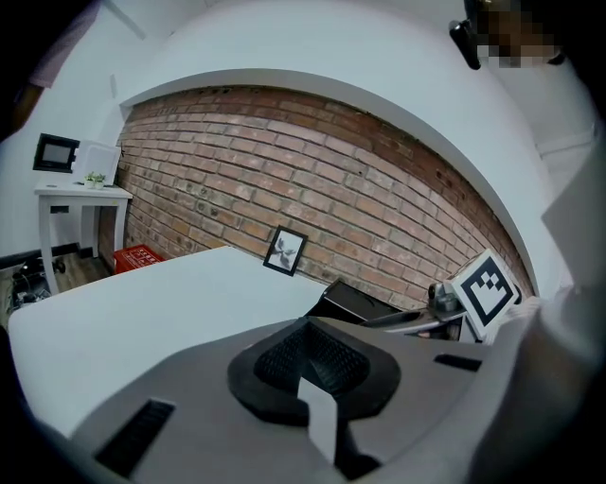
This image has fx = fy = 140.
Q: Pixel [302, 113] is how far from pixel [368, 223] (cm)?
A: I'd say 50.9 cm.
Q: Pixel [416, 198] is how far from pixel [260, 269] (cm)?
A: I'd say 64.3 cm.
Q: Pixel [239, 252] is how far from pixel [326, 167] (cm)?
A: I'd say 44.5 cm.
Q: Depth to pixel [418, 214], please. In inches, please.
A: Roughly 18.8 in from the viewpoint.
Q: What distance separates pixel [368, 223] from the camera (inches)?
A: Pixel [368, 223] sits about 19.4 in away.
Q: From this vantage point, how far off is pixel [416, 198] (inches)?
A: About 18.6 in from the camera.
